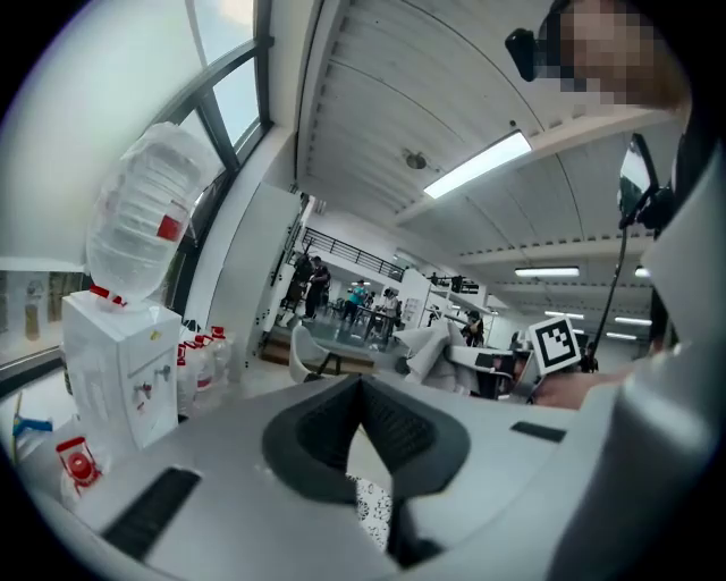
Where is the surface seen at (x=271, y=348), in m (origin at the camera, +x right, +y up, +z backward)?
(-1.210, -0.784, -2.125)

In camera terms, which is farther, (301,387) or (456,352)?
(456,352)

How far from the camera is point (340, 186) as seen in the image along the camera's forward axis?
8.893 feet

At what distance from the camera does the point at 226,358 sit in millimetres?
1155

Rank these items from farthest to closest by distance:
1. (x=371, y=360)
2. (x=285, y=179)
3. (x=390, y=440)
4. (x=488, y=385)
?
(x=371, y=360) > (x=285, y=179) > (x=488, y=385) > (x=390, y=440)

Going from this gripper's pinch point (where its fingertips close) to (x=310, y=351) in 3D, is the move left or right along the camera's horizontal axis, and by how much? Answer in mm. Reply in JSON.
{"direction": "left", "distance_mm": 392}

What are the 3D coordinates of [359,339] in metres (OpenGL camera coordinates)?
(-0.035, -1.103, -3.819)

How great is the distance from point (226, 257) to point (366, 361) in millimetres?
2490

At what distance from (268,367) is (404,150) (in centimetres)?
299.1

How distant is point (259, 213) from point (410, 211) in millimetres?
2219

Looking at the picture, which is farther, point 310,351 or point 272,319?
point 272,319

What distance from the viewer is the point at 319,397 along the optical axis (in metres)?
0.076

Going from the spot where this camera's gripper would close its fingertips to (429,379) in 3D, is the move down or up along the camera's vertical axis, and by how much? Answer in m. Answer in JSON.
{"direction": "down", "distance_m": 0.084}

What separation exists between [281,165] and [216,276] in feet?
4.737

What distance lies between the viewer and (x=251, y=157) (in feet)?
4.083

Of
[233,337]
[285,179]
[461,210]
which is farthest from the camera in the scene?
[461,210]

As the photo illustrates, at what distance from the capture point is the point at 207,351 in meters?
0.903

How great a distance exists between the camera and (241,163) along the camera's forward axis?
3.926 ft

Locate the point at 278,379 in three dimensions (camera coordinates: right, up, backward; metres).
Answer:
(-0.884, -0.951, -1.630)

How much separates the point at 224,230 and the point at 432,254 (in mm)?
3562

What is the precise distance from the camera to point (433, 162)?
1652 millimetres

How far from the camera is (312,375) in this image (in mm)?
881

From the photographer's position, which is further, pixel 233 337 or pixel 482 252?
pixel 482 252

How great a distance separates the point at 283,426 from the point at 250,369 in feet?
6.775

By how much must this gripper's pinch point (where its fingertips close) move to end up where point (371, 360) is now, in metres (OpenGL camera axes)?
(0.183, -1.152, -2.768)

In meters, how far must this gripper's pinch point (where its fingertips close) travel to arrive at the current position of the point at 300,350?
1.083

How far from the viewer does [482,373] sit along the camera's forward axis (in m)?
0.215
